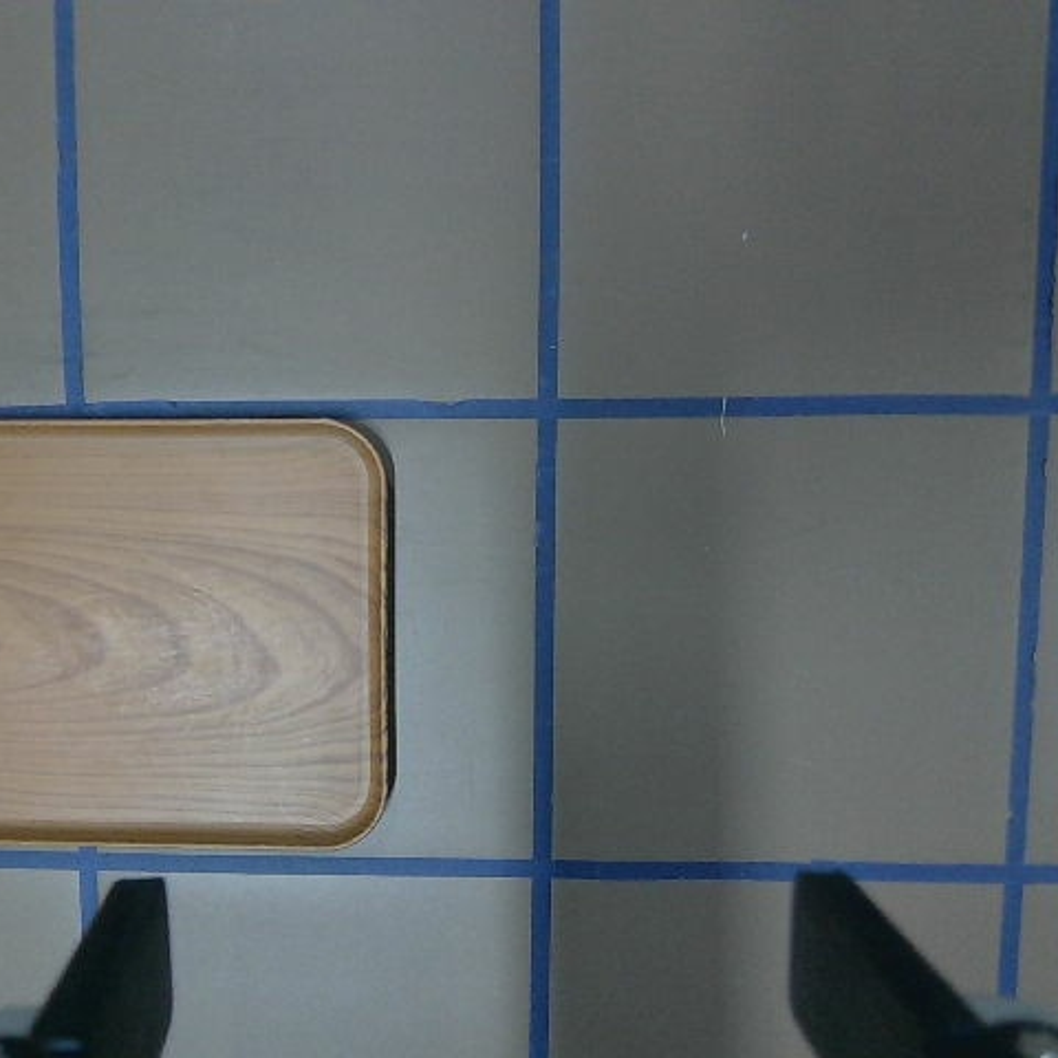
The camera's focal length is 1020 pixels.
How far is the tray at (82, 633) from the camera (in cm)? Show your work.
Physical span ≈ 22.3 cm
Opposite edges: (91, 422), (91, 840)
Span in the image = 840 − 422 = 418 px
Depth = focal length × physical span ÷ span in the image = 1020 × 22.3 ÷ 418 = 54.4 cm
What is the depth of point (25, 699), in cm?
53.9
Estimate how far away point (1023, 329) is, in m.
0.499
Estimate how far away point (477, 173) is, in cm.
50.6
